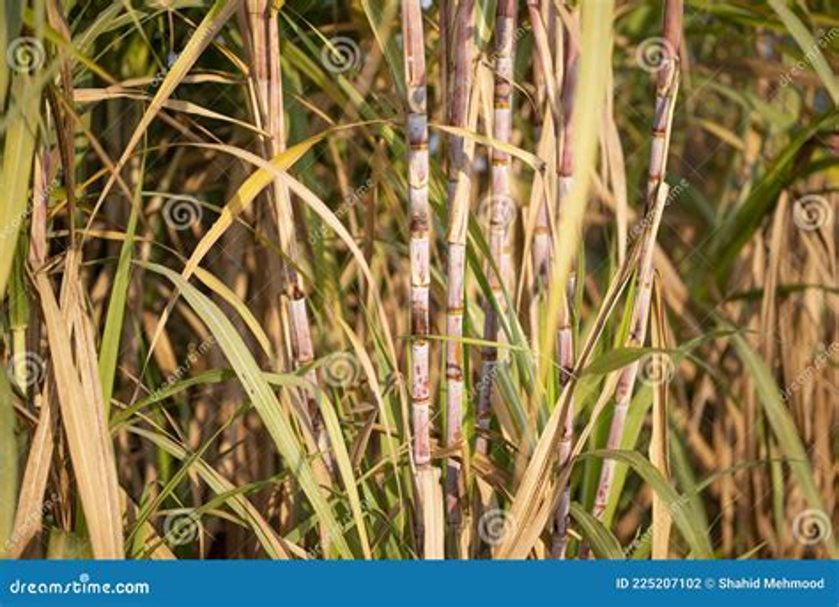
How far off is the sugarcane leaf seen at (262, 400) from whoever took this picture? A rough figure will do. It's 2.9 m away.
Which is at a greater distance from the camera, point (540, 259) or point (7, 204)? It's point (540, 259).
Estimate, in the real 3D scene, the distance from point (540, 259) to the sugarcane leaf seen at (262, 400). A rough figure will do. roughly 0.6 m
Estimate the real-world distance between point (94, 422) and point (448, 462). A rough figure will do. I'd say 0.6 m.
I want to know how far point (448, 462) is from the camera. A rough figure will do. It's roughly 3.1 m from the lens.
